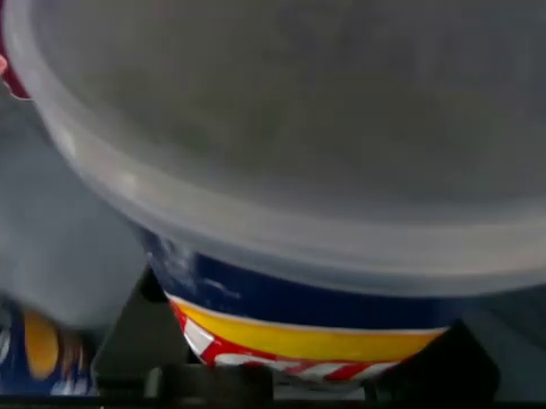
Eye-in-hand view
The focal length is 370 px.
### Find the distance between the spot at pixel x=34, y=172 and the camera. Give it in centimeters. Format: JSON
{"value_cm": 36.6}

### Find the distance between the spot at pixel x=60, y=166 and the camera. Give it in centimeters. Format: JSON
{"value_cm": 36.9}

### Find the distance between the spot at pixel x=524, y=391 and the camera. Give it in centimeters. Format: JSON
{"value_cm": 26.7}

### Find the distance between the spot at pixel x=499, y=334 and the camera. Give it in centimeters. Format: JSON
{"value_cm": 28.7}

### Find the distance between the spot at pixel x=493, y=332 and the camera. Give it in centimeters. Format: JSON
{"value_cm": 28.7}

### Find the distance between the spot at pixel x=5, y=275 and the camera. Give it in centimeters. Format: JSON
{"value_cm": 30.3}

